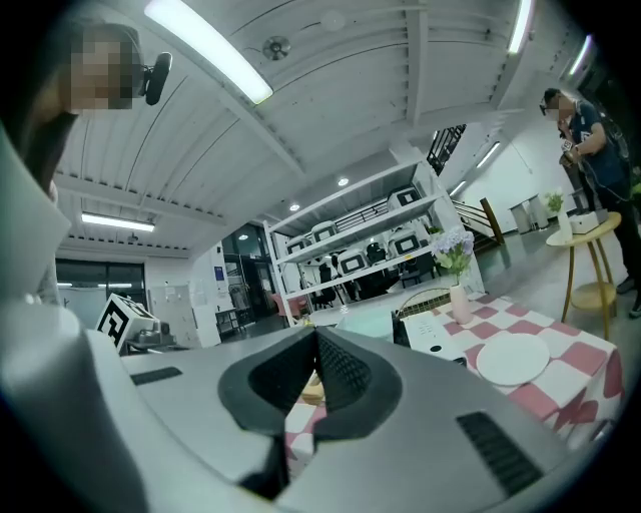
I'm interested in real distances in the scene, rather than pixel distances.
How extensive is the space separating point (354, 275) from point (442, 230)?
115.1 centimetres

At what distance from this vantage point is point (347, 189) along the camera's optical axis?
1.499m

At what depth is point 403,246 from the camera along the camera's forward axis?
4.572ft

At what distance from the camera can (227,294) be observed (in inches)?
170.60

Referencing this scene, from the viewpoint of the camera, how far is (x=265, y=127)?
1.365m

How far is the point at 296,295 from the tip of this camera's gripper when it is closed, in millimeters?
1643

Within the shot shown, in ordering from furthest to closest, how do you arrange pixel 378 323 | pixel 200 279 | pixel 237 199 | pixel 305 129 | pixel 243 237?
pixel 243 237 > pixel 200 279 > pixel 237 199 > pixel 305 129 > pixel 378 323

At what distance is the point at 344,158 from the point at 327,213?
1026 millimetres

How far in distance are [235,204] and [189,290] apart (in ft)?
8.221

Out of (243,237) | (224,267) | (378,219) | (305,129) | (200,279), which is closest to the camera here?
(378,219)

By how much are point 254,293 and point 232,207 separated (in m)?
3.687

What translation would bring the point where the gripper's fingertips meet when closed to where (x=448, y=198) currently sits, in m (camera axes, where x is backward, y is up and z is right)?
(-0.997, 0.563, 1.197)

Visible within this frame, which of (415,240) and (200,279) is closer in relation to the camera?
(415,240)

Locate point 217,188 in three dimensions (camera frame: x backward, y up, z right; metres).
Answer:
(-2.108, 1.073, -1.663)

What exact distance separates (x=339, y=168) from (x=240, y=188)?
1682mm

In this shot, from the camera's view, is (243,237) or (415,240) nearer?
(415,240)

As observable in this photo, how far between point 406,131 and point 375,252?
6.699ft

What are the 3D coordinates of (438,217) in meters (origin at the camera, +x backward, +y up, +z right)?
(-1.482, 0.424, 1.392)

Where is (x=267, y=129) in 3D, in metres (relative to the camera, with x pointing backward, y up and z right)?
(-1.406, 1.432, -0.589)

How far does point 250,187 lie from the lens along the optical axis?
2.396 m

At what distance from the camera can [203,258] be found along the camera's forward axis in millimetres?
4028

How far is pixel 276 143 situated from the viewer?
1.562m

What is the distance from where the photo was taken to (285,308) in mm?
1679

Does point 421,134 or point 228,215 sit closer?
point 421,134

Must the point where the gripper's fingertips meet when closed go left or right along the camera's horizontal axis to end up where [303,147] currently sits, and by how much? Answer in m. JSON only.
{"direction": "left", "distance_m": 0.217}

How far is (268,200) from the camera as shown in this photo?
2622mm

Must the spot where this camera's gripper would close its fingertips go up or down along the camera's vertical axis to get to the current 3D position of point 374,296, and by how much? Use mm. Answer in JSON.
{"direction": "down", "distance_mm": 534}
